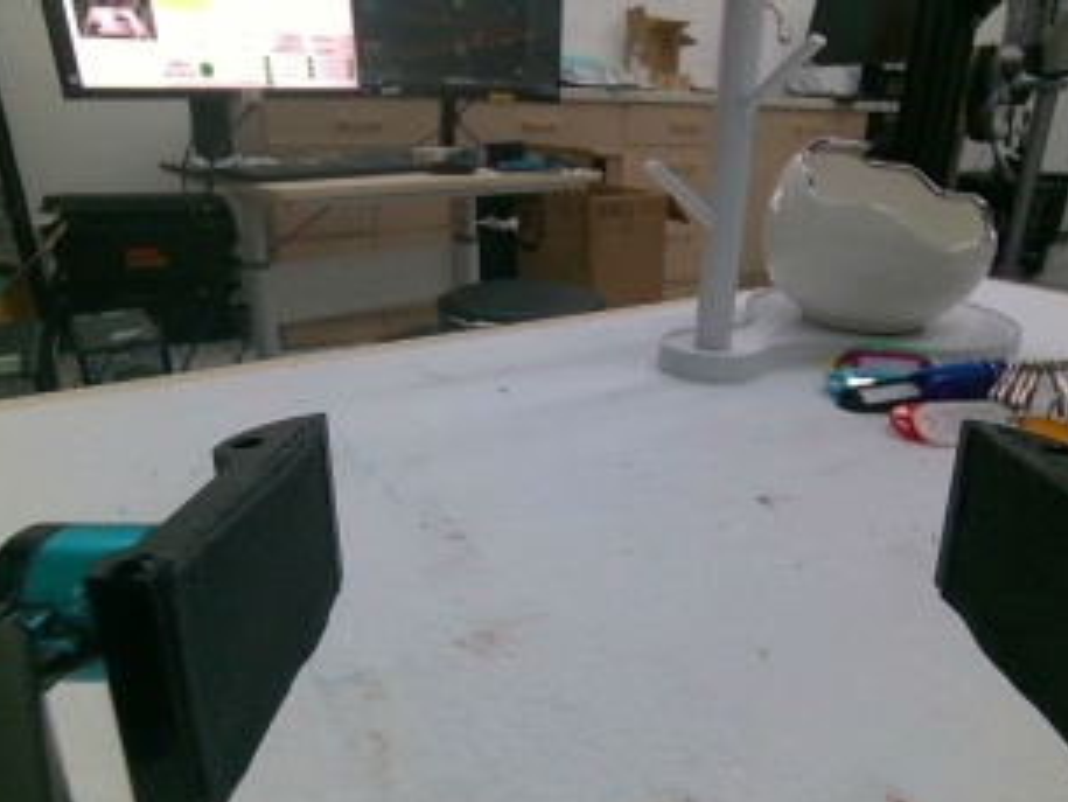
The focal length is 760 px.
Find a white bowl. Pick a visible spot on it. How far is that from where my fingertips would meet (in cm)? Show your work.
Where the fingertips would meet: at (628, 471), depth ≈ 11.4 cm
White bowl: at (880, 243), depth ≈ 41.6 cm
Forward = object depth - fingertip depth = 41.6 - 11.4 = 30.2 cm
Right of the fingertips ≈ 16.4 cm
Down from the fingertips ≈ -10.5 cm
Distance = √(forward² + right² + down²) = √(30.2² + 16.4² + (-10.5)²) = 35.9 cm
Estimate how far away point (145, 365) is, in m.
1.58
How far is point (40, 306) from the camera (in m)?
1.88
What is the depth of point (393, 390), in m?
0.41
